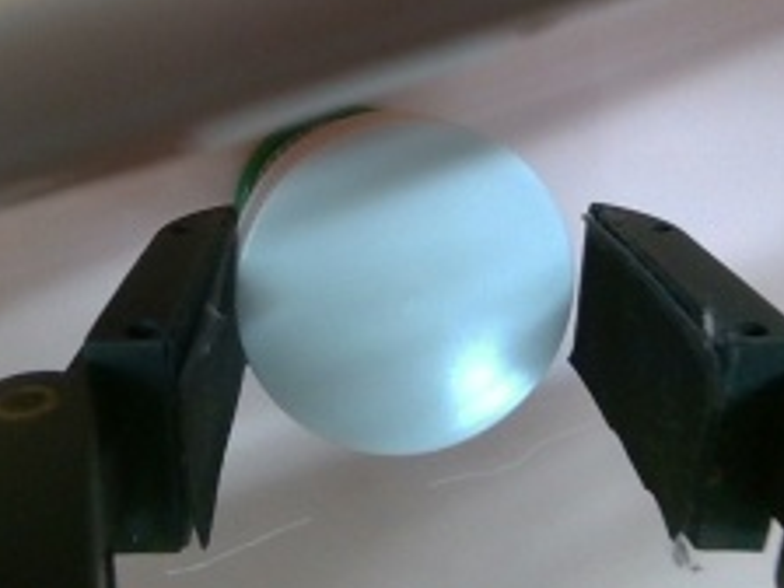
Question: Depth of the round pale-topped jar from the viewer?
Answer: 8.3 centimetres

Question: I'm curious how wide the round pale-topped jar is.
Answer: 3.7 centimetres

